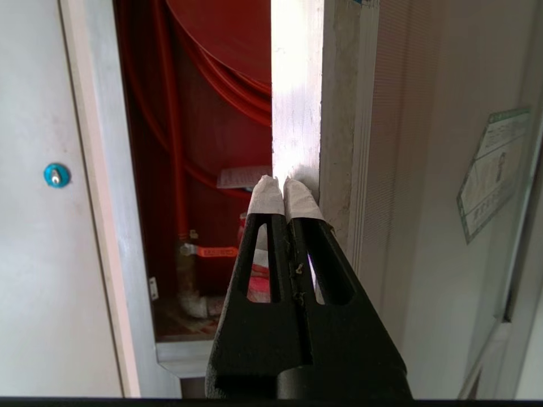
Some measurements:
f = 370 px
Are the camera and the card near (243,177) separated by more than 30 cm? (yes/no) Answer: yes
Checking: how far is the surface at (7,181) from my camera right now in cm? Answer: About 71.1 cm from the camera.
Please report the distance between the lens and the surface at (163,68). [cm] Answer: The camera is 55.9 cm from the surface at (163,68).
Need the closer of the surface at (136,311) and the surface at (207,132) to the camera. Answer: The nearer one is the surface at (136,311).
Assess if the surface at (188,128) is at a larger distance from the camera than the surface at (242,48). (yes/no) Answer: yes
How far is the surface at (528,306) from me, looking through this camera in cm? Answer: It's roughly 64.7 cm from the lens.
